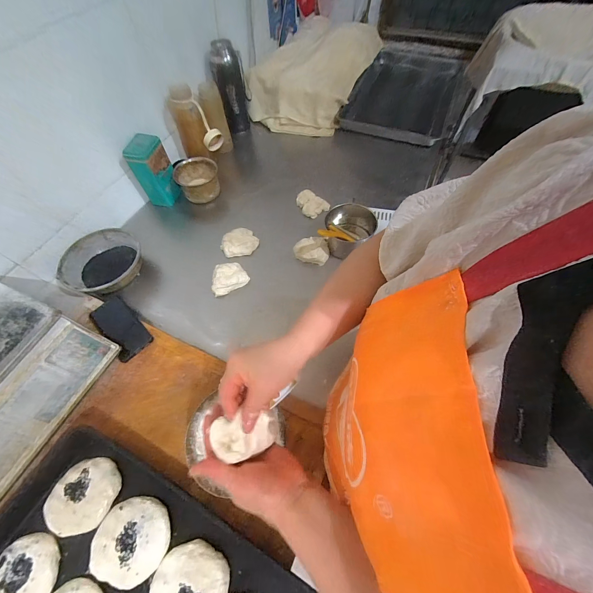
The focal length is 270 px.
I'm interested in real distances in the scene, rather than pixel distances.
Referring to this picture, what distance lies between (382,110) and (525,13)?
2.025 feet

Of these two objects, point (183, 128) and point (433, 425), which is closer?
point (433, 425)

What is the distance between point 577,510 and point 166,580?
19.64 inches

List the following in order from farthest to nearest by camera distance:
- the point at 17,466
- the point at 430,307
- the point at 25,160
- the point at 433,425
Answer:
the point at 25,160 > the point at 17,466 > the point at 430,307 > the point at 433,425

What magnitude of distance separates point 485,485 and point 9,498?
71.1 cm

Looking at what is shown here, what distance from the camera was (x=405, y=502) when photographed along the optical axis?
199 millimetres

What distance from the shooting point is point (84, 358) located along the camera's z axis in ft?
1.72

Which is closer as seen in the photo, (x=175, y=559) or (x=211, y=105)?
(x=175, y=559)

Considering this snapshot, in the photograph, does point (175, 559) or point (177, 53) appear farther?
point (177, 53)

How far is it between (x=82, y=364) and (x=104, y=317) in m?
0.14

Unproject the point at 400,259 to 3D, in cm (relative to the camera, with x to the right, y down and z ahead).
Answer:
(12.3, -4.3, 31.9)

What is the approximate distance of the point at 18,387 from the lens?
0.47 m

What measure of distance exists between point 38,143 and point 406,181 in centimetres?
93.2

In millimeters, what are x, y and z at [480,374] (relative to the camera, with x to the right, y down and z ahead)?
(123, 52, 181)

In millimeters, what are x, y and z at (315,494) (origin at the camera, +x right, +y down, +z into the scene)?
(22, 225, 309)

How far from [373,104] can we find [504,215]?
1.07 metres

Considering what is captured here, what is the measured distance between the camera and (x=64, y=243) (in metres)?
0.67

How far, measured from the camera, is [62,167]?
0.62m

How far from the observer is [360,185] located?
0.83 meters

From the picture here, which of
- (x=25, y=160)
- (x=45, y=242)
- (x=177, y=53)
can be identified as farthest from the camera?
(x=177, y=53)

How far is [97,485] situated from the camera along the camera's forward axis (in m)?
0.44

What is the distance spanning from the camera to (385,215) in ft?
2.54

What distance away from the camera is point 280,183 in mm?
831
